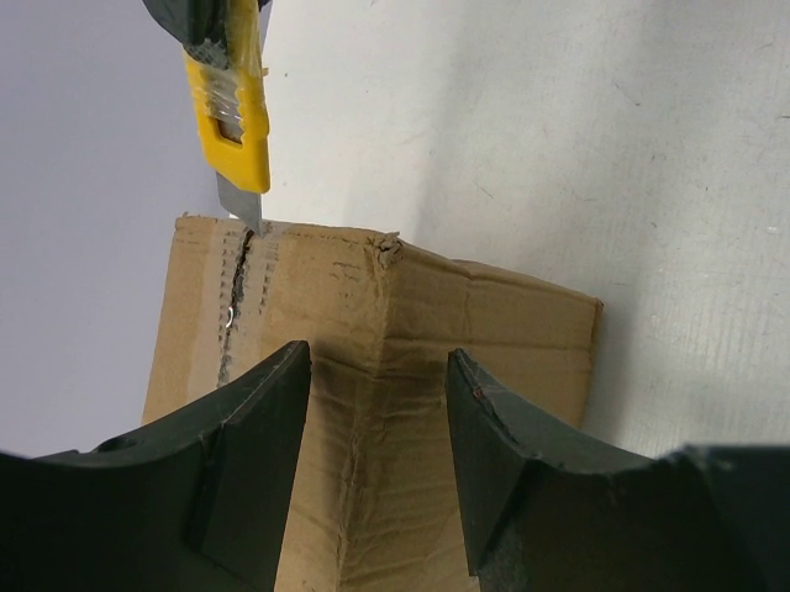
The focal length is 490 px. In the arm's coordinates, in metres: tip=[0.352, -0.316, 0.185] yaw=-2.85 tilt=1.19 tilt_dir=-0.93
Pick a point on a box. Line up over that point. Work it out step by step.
Box: at (379, 305)
Spot straight below the gripper: (376, 357)
Error right in the picture ≈ 0.012 m
Error up in the picture ≈ 0.014 m
Picture right, in the arm's axes = (cos(yaw), sin(yaw)) = (cos(-2.85), sin(-2.85)) = (-0.958, -0.287)
Picture up, in the arm's axes = (-sin(yaw), cos(yaw)) = (0.287, -0.958)
Move = error right × picture right + error up × picture up = 0.012 × (-0.958, -0.287) + 0.014 × (0.287, -0.958) = (-0.007, -0.017) m
Goal = tip + move = (0.352, -0.316) + (-0.007, -0.017) = (0.345, -0.333) m
Length of the move = √((-0.007)² + (-0.017)²) = 0.018 m
Already lined up (within 0.02 m)? 0.018 < 0.02, so yes
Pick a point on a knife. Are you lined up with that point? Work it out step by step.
Knife: at (220, 33)
Spot straight below the gripper: (376, 357)
Error right in the picture ≈ -0.001 m
Error up in the picture ≈ 0.077 m
Picture right, in the arm's axes = (cos(yaw), sin(yaw)) = (cos(-2.85), sin(-2.85)) = (-0.958, -0.287)
Picture up, in the arm's axes = (-sin(yaw), cos(yaw)) = (0.287, -0.958)
Move = error right × picture right + error up × picture up = -0.001 × (-0.958, -0.287) + 0.077 × (0.287, -0.958) = (0.023, -0.073) m
Goal = tip + move = (0.352, -0.316) + (0.023, -0.073) = (0.375, -0.389) m
Length of the move = √(0.023² + (-0.073)²) = 0.077 m
Lined up (within 0.02 m)? 0.077 ≥ 0.02, so no
